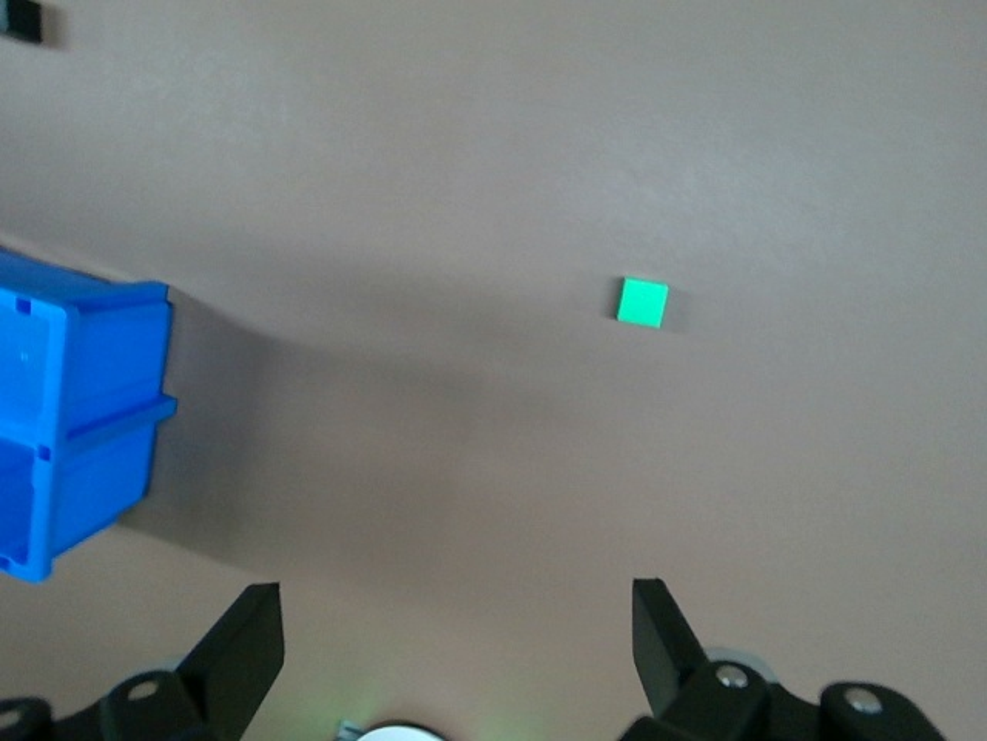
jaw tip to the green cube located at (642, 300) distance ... 380 millimetres
